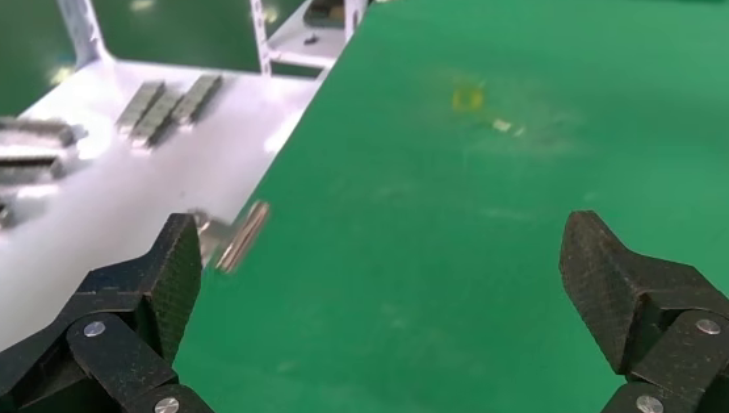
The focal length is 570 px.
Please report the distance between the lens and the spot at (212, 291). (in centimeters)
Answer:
41.2 centimeters
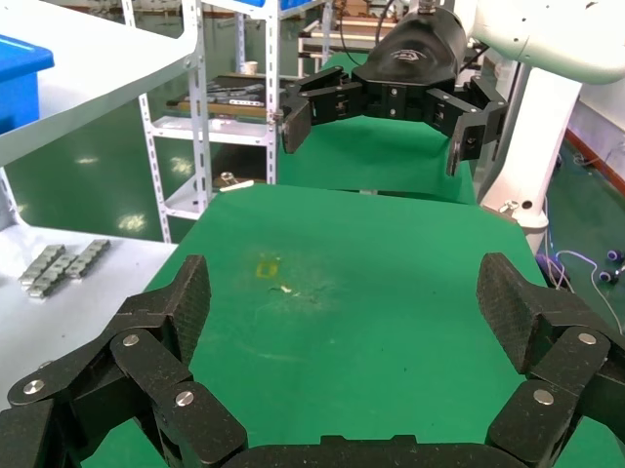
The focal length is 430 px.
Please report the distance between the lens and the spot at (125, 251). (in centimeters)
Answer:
81.0 centimeters
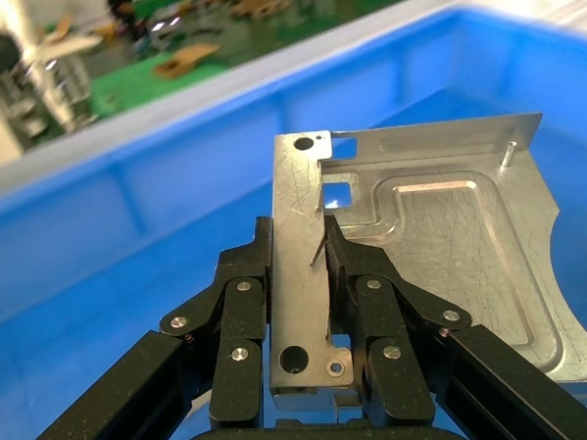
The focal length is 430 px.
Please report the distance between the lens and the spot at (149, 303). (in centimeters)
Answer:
25.9 centimeters
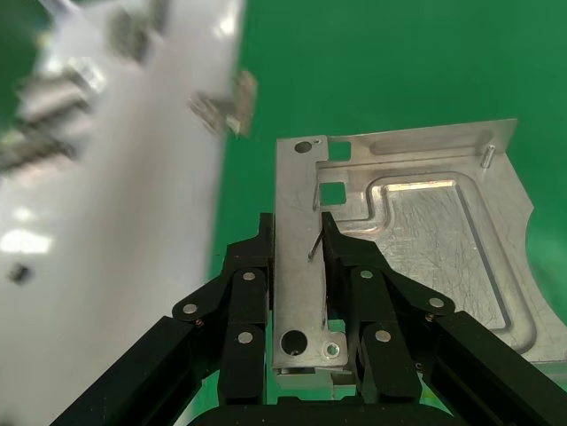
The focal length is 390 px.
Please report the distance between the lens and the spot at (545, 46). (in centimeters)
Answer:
32.7 centimeters
